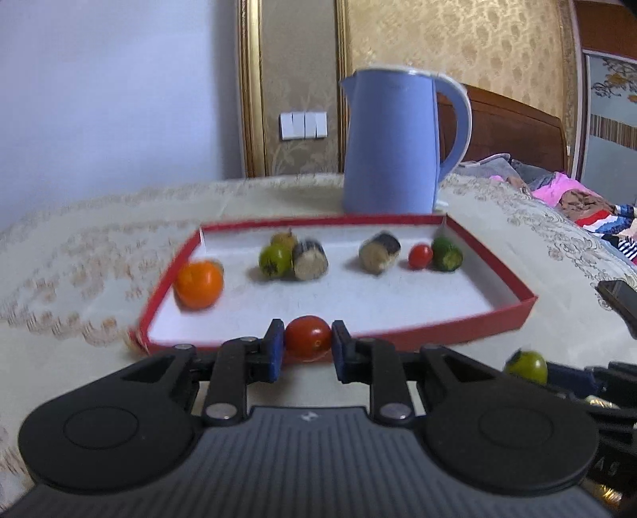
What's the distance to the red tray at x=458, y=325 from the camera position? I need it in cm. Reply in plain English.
Its depth is about 19.1 cm.
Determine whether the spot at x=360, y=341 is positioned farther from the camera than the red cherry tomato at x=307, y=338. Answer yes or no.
No
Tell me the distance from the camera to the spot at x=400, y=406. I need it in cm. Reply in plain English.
That's 6.1 cm.
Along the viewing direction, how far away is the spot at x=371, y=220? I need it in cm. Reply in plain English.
Roughly 35.4 cm from the viewpoint.
